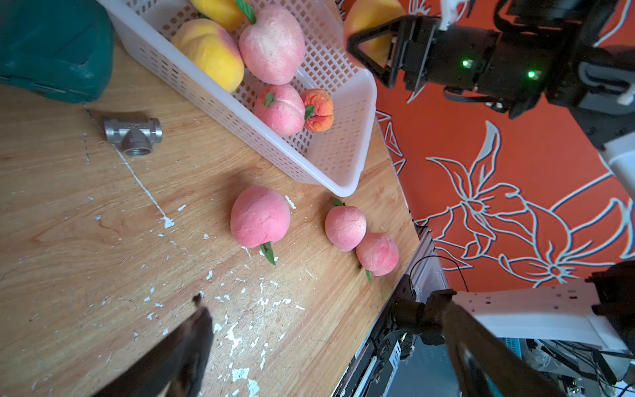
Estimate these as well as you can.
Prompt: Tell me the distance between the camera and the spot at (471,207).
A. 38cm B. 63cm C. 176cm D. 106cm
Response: B

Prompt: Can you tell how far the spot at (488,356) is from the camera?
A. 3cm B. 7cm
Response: B

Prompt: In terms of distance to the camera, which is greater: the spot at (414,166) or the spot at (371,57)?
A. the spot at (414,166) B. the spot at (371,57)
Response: A

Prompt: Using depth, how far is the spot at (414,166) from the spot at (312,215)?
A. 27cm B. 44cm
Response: B

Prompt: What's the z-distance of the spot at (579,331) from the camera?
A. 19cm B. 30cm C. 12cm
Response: B

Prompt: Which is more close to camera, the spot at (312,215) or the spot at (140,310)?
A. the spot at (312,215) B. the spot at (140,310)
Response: B

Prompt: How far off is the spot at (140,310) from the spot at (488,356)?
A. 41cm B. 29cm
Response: B

